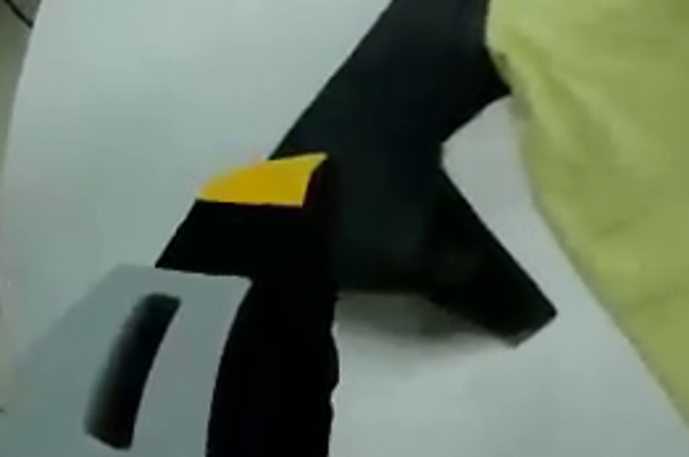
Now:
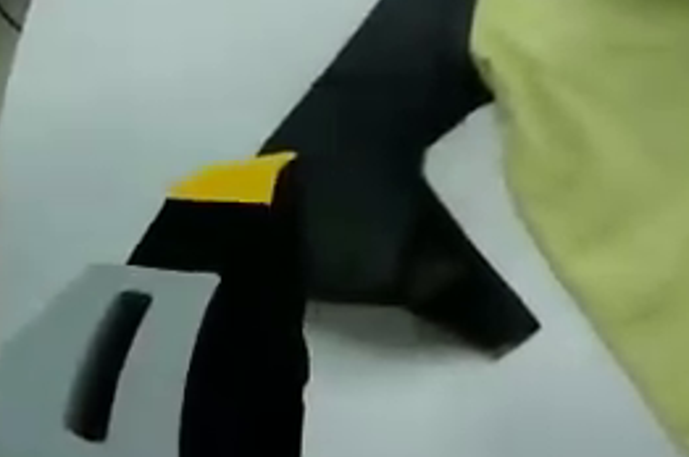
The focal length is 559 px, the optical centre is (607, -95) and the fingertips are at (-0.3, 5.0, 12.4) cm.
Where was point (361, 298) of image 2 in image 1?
[381, 286]
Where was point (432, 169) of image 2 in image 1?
[451, 161]
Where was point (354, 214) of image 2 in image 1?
[374, 205]
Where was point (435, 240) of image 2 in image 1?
[455, 231]
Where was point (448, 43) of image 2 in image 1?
[464, 38]
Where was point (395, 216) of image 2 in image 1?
[415, 207]
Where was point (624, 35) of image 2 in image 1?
[636, 31]
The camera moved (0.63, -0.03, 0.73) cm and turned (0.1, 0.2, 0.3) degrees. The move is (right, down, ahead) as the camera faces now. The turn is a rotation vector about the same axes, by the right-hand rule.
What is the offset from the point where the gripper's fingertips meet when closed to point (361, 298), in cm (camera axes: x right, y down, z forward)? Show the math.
In image 1: (381, 286)
Lens distortion: too large to triangulate
Estimated depth ≈ 13.3 cm
Right of the camera ≈ -7.9 cm
Down from the camera ≈ 12.6 cm
Offset = (right, down, depth) − fingertips = (-7.9, 12.6, 13.3) − (-0.3, 5.0, 12.4) = (-7.6, 7.6, 0.9) cm
If I closed now, would that point be between the fingertips? no
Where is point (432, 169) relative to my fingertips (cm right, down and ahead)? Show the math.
In image 1: (451, 161)
Lens distortion: too large to triangulate
Estimated depth ≈ 22.0 cm
Right of the camera ≈ -7.8 cm
Down from the camera ≈ 11.8 cm
Offset = (right, down, depth) − fingertips = (-7.8, 11.8, 22.0) − (-0.3, 5.0, 12.4) = (-7.5, 6.8, 9.6) cm
If I closed now, would that point be between the fingertips? no
